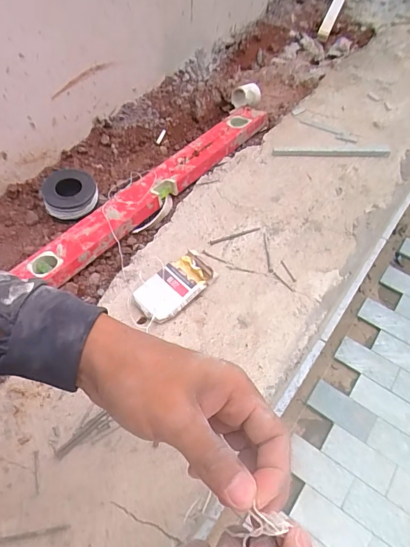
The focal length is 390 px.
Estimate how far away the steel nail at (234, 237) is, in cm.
57.6
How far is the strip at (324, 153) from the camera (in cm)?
67.3
